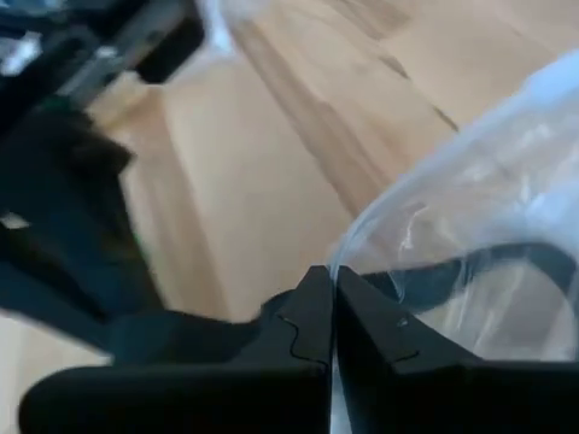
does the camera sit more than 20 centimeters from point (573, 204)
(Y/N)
N
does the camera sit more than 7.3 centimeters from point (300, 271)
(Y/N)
Y
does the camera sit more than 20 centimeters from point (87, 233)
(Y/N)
N
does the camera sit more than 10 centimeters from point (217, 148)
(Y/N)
Y
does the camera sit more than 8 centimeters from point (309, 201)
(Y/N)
Y
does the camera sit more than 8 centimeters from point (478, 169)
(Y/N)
Y
